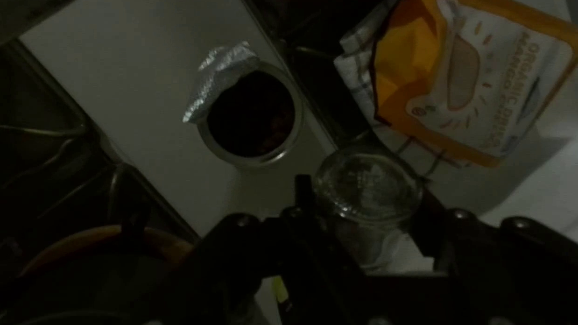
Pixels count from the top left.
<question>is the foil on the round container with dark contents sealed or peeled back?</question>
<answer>peeled back</answer>
<question>Which of the two, the surface at column 569, row 109 or the jar near column 365, row 186, is further from the camera? Use a full sentence.</question>
<answer>Between the surface at column 569, row 109 and the jar near column 365, row 186, the more distant from the lens is the surface at column 569, row 109.</answer>
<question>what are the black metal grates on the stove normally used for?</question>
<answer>They hold pots and pans over the burners.</answer>
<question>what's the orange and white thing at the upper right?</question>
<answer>It's a food bag with mango printed on the label.</answer>
